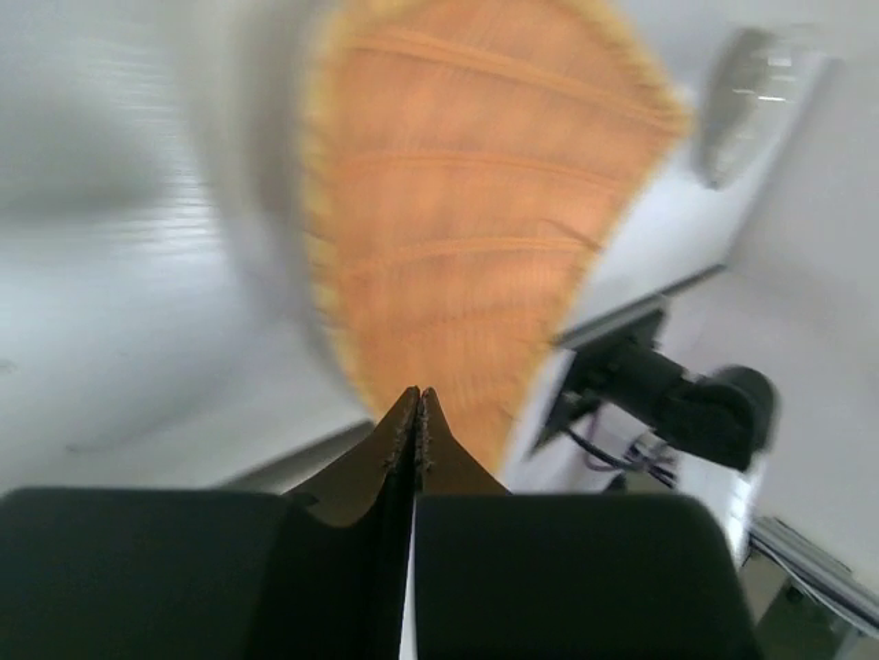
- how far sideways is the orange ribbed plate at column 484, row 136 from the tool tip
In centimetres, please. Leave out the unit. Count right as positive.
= 2.4
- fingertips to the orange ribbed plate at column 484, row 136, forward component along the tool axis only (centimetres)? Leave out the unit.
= 13.2
